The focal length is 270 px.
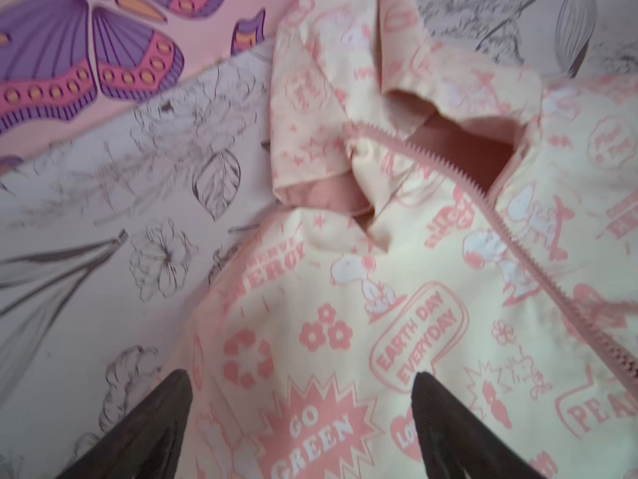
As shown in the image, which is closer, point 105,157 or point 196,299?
point 196,299

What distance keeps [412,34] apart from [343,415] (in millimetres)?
260

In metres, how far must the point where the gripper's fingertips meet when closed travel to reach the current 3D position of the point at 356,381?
0.080

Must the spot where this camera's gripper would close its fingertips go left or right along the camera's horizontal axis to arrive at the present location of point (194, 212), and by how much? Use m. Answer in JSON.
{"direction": "left", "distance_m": 0.104}

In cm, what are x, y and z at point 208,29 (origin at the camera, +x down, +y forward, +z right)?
(-21.6, 28.4, -12.2)

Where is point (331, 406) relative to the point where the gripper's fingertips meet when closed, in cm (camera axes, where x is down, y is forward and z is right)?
(4.1, 6.1, 1.3)

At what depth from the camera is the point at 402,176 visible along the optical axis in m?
0.188

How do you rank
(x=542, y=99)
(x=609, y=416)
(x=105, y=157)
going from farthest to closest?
(x=105, y=157)
(x=542, y=99)
(x=609, y=416)

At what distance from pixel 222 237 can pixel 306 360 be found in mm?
117

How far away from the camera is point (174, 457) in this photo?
81mm

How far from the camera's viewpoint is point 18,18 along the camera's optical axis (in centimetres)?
20.1

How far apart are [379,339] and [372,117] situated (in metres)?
0.171

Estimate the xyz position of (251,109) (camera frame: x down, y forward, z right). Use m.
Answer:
(-0.123, 0.267, -0.070)

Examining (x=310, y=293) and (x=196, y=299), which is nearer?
(x=310, y=293)

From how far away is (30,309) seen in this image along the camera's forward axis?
0.203 m

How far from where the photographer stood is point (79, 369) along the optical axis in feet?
0.614

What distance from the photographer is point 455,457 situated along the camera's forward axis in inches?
3.17

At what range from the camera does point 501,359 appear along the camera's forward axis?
0.583 ft

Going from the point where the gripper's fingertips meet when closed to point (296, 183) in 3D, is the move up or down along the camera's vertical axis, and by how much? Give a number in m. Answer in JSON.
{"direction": "up", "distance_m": 0.094}

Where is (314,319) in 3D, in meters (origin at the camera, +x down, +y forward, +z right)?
(0.047, 0.171, -0.004)

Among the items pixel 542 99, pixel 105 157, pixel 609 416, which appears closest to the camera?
pixel 609 416

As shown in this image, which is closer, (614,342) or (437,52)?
(614,342)

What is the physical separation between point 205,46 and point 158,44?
49 millimetres

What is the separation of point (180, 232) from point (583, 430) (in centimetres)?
29.8

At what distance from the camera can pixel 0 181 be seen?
0.247m

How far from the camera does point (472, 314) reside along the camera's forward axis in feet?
0.608

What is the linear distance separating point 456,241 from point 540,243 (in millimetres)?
63
